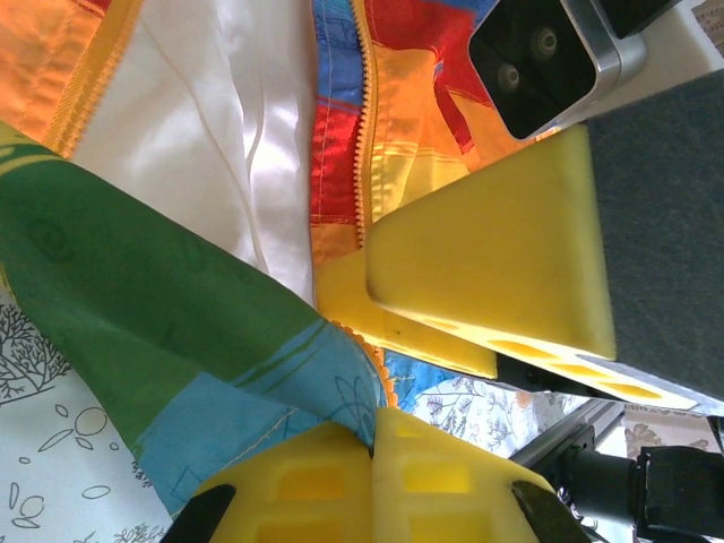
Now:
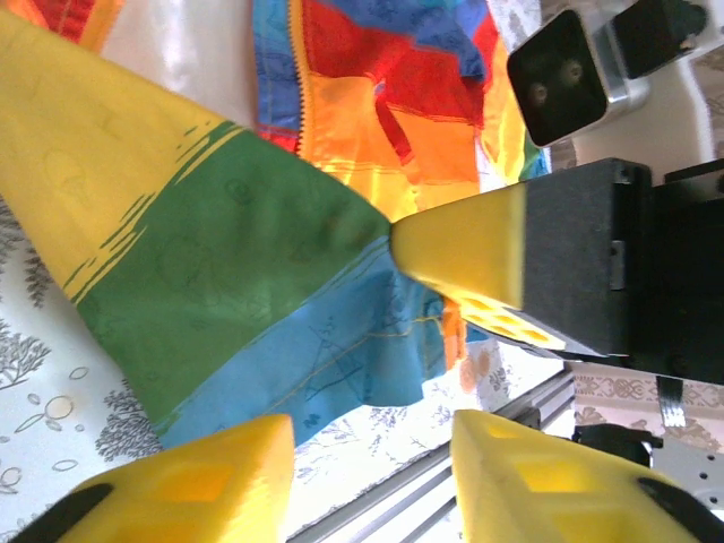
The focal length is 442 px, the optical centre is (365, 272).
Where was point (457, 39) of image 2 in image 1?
hidden
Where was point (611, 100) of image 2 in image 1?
moved
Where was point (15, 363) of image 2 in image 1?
[40, 367]
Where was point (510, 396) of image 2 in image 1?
[564, 411]
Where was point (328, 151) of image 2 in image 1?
[391, 130]
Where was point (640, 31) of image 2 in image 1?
moved
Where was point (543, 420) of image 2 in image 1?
[596, 436]
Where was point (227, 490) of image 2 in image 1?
on the gripper
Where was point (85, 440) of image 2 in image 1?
[120, 461]
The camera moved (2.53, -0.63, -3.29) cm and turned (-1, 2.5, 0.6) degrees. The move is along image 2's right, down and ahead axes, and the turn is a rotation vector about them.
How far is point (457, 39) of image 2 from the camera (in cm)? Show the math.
Match in image 1: hidden, so can't triangulate
Estimated depth ≈ 41.3 cm
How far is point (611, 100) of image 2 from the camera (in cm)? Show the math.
Match in image 1: it moved, so can't triangulate
Estimated depth ≈ 15.1 cm
